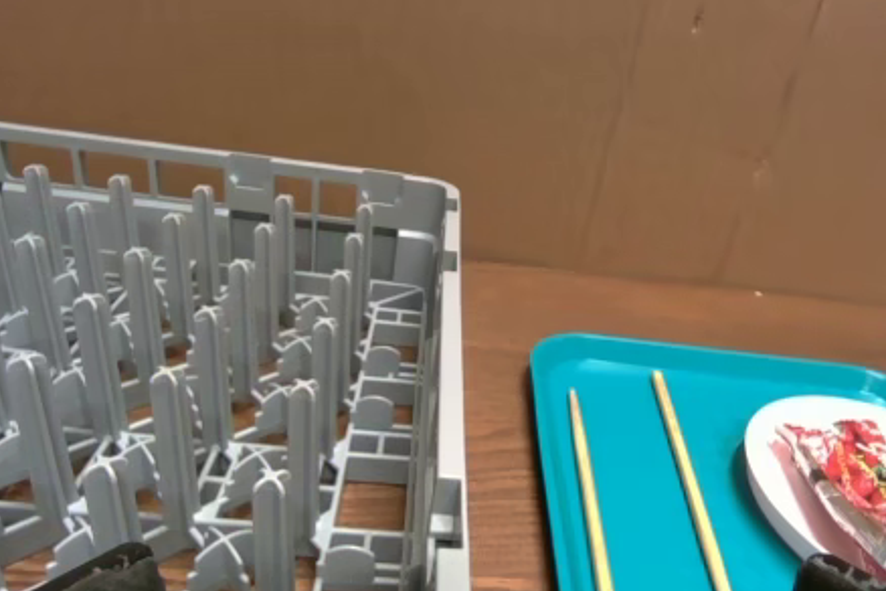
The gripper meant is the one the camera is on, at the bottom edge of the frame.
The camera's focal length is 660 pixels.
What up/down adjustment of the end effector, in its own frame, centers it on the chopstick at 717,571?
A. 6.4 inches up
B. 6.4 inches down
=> B
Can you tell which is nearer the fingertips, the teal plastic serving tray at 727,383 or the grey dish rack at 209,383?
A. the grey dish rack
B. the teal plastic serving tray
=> A
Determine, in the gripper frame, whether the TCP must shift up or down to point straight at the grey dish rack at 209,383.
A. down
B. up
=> A
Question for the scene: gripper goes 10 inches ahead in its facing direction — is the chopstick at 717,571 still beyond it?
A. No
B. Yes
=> A
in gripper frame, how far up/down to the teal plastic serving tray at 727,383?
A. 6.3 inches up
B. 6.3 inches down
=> B
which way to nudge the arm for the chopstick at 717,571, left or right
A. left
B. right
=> B
